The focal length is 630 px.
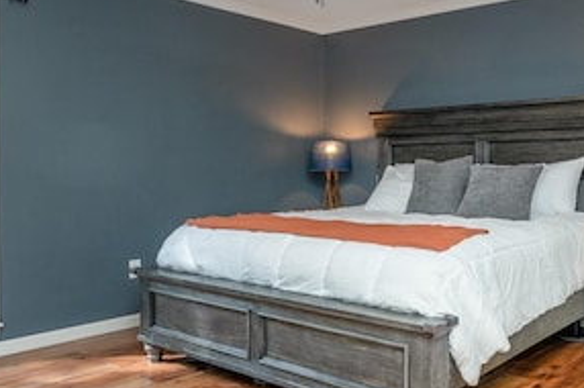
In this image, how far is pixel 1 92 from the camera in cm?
419

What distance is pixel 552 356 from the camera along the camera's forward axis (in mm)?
3610

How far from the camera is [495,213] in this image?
3.90 m

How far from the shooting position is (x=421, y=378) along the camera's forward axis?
2482 mm

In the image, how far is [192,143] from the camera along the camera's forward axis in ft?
16.7

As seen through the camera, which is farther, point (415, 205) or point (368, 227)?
point (415, 205)

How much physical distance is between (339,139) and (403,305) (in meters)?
3.36

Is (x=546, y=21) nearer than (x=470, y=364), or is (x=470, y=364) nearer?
(x=470, y=364)

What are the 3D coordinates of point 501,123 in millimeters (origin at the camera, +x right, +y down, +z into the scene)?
(1591, -535, 4561)

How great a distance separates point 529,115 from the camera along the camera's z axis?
4403 mm

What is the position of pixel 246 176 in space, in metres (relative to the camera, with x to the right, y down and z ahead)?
(-0.35, -0.15, 5.45)

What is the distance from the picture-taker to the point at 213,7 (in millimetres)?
5168

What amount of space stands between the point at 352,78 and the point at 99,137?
2.30m

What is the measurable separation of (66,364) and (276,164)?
2.42m

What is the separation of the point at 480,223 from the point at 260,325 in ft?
4.53

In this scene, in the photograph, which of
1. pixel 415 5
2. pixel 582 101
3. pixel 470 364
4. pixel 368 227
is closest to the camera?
pixel 470 364

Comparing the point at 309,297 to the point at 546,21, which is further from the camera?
the point at 546,21

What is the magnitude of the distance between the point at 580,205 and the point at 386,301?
214 cm

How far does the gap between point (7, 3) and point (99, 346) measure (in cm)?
222

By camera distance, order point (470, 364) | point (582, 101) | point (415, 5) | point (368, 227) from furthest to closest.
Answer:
point (415, 5), point (582, 101), point (368, 227), point (470, 364)

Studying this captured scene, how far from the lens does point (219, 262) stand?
3.55 meters

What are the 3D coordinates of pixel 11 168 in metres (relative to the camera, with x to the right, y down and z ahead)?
(-1.69, -0.17, 4.24)

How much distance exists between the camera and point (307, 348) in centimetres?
299
